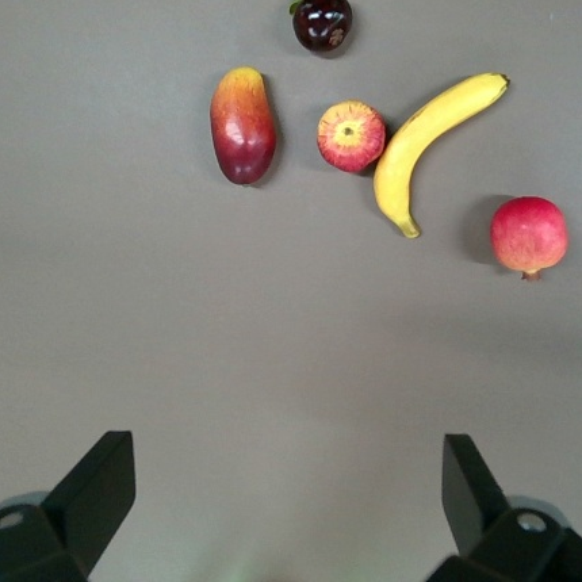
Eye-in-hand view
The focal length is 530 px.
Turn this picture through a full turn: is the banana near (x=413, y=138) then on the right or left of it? right
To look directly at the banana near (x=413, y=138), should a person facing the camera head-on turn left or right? left
